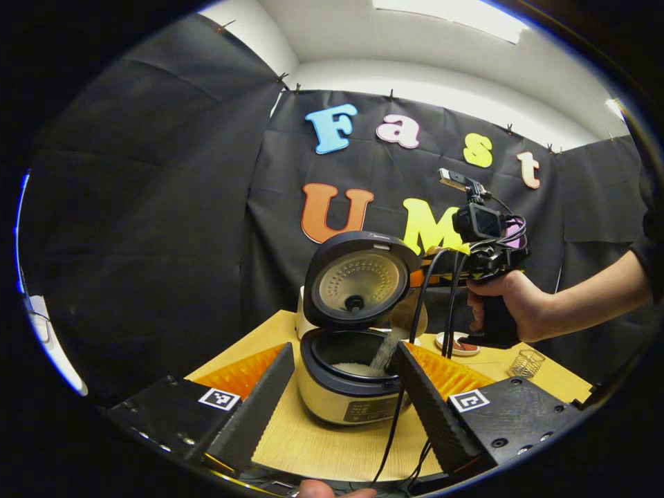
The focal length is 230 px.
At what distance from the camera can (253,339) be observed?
0.55 m

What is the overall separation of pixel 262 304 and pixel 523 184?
151.8 cm

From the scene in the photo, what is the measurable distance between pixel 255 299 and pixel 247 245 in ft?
0.93

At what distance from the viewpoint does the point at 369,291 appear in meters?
0.44

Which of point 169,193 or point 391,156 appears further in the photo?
point 391,156

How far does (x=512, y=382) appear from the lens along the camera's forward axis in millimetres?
56

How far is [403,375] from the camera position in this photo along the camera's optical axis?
0.12m

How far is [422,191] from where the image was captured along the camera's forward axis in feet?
3.02

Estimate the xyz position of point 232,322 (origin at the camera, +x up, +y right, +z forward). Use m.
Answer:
(-0.383, -0.471, 0.905)

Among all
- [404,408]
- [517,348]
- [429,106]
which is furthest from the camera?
[429,106]

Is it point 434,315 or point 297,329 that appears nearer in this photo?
point 297,329

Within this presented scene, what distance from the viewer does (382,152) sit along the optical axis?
91.7 cm

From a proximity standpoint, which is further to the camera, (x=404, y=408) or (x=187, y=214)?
(x=187, y=214)

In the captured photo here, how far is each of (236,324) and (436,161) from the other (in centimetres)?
129.3

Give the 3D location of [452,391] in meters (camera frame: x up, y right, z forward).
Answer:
(-0.076, 0.054, 0.071)

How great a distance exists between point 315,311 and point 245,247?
2.133ft

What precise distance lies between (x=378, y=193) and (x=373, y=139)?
0.31 meters

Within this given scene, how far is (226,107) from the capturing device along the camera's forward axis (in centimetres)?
68.4

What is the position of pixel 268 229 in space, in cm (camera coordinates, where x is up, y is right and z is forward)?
(9.4, -28.2, 93.8)

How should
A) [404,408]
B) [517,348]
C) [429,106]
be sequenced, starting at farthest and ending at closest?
1. [429,106]
2. [517,348]
3. [404,408]

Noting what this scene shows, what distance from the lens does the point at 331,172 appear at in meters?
0.94

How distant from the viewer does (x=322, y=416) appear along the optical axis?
0.26 m

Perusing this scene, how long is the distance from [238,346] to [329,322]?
27.1cm
